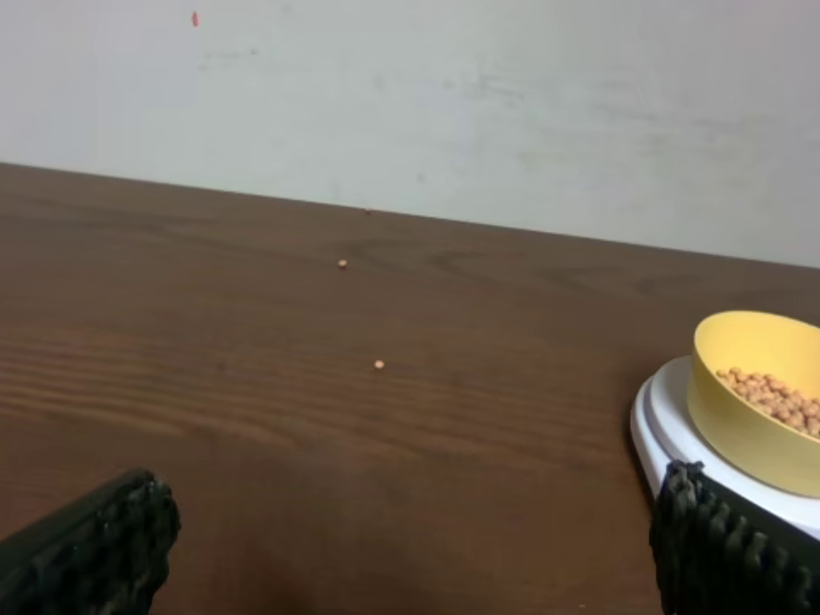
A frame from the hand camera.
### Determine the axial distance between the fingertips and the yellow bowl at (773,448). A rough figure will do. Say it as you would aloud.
fourteen centimetres

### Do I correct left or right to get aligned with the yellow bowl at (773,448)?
right

